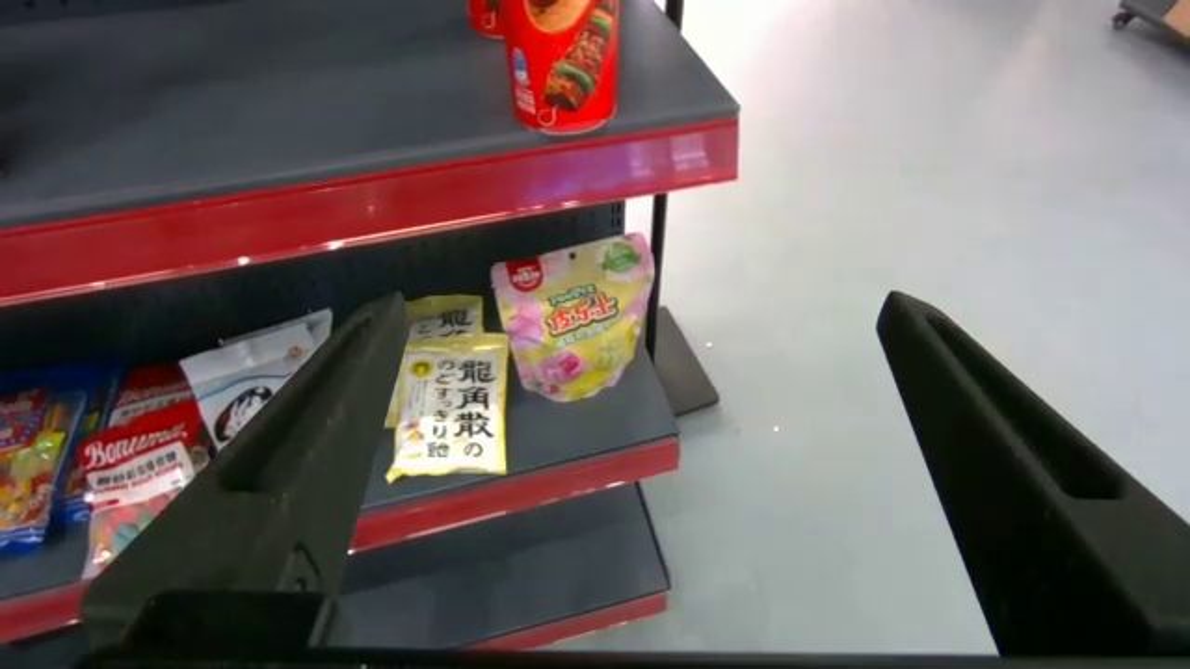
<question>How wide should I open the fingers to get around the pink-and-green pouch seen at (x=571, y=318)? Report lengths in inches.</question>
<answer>6.2</answer>
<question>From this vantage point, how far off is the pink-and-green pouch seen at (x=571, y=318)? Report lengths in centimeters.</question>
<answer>67.4</answer>
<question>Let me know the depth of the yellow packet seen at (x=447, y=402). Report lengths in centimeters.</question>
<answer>72.8</answer>
